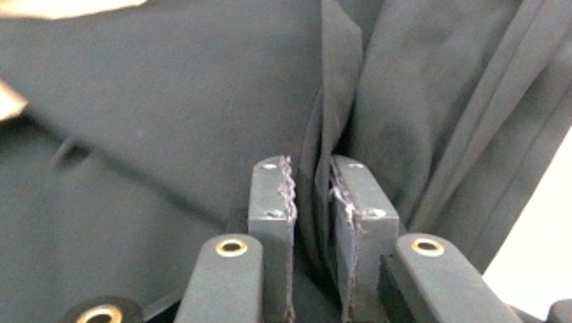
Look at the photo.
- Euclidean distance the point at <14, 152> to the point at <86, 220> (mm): 63
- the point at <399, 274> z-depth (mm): 66
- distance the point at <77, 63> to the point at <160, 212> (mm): 90
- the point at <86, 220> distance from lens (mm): 158
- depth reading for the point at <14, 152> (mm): 183
